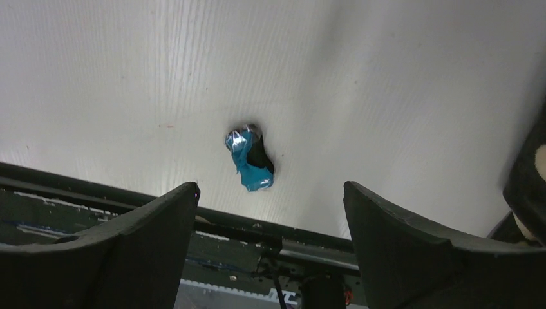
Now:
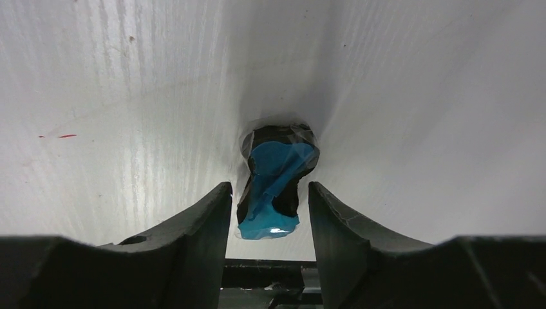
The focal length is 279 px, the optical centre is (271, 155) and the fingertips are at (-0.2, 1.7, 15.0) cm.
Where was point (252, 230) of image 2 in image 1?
[250, 184]
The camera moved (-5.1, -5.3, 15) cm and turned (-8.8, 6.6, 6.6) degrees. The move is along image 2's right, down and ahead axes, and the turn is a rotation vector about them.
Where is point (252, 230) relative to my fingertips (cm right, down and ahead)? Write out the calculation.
In image 1: (250, 184)
Lens distortion: small
With the camera's turn undone = (250, 184) rotated by (8.8, -6.6, -6.6) degrees = (218, 145)
Shift in y = 145 - 230 = -85 px
Pixels from centre = 145 - 155 = -10 px
Depth = (focal length * move down - pixels from centre * move ahead) / shift = (279 * (-5.3) - (-10) * 15) / (-85) = (-1478.7 - (-150)) / (-85) = -1328.7 / (-85) = 15.6 cm
Right of the camera = (x - centre x) * depth / focal length = (252 - 271) * 15.6 / 279 = -1.1 cm
Down from the camera = (y - centre y) * depth / focal length = (230 - 155) * 15.6 / 279 = 4.2 cm
Offset = (right, down, depth) - fingertips = (-1.1, 4.2, 15.6) - (-0.2, 1.7, 15.0) = (-0.9, 2.5, 0.6) cm
Would closing now pinch that exact spot? no
